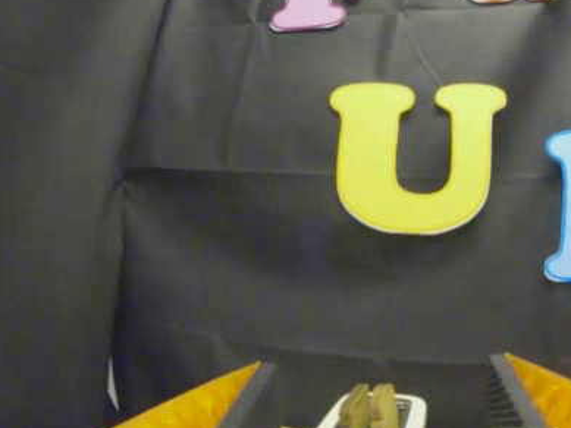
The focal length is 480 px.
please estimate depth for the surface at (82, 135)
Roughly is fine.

~105 centimeters.

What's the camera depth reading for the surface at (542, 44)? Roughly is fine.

~77 centimeters.

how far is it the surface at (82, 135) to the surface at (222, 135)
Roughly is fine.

~35 centimeters.

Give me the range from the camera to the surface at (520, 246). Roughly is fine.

~75 centimeters.

